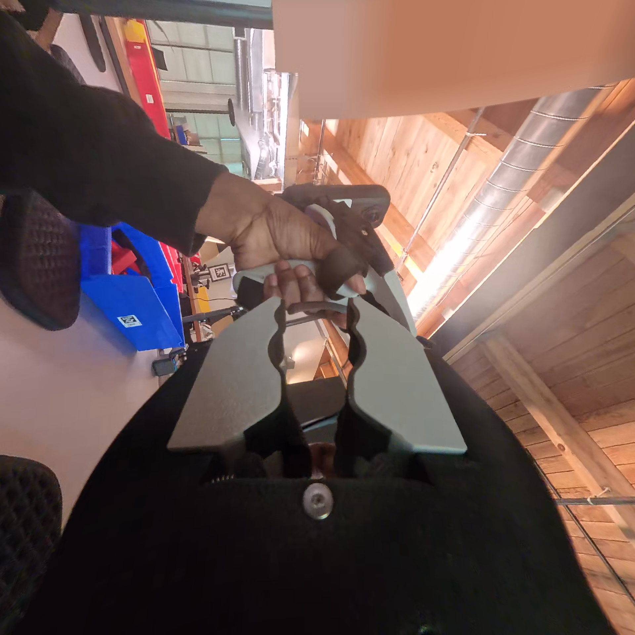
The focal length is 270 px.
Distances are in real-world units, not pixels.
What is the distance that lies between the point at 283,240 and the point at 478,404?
0.581 feet

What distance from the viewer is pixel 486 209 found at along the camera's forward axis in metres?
1.740

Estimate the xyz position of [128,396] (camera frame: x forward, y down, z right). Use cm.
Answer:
(54.0, 16.0, -38.3)

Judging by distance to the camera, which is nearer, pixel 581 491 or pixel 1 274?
pixel 1 274

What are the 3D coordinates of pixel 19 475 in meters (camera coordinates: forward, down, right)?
(0.232, 0.137, -0.260)

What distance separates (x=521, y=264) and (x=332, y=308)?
5.811 ft

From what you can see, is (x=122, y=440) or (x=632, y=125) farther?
(x=632, y=125)

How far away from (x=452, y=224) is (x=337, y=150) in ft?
8.384

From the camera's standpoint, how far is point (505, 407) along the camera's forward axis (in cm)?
280.0

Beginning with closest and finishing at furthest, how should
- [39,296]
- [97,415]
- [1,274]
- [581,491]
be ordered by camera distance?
[1,274] < [39,296] < [97,415] < [581,491]

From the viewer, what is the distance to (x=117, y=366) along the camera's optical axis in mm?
518

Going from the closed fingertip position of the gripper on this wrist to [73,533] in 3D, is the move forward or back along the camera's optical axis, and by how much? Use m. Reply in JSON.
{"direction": "back", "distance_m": 0.096}

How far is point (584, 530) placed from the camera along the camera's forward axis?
2338 mm

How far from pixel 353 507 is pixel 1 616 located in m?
0.325

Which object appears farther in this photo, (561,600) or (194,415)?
(194,415)

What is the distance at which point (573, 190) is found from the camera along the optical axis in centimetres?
109.5

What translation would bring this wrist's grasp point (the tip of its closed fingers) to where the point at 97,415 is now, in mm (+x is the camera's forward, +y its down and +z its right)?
(268, 161, -340)

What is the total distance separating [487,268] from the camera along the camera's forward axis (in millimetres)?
2626

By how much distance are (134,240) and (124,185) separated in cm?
51.3

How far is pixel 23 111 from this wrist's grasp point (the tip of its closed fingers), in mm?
216

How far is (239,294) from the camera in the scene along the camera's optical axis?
21.3 cm

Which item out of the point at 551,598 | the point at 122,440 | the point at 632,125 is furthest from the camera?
the point at 632,125

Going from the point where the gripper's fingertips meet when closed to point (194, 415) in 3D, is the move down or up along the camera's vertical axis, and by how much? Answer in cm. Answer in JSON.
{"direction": "down", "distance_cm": 3.4}

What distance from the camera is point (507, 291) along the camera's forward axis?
184.4cm

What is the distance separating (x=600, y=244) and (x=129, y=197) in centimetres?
262.5

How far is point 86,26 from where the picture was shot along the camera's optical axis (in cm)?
91.2

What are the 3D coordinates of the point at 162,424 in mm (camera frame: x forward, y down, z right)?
(67, 27, -39)
